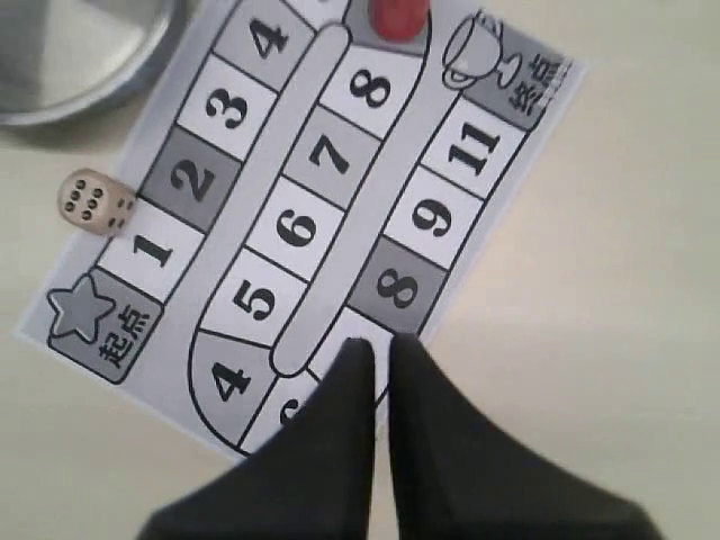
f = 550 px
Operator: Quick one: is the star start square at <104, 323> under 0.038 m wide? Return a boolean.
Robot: False
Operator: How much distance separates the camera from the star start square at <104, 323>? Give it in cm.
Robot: 32.2 cm.
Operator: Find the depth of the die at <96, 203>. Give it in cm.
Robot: 29.7 cm.
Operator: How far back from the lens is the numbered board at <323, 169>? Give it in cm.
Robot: 32.2 cm.
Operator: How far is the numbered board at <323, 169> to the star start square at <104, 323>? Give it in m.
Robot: 0.155 m.
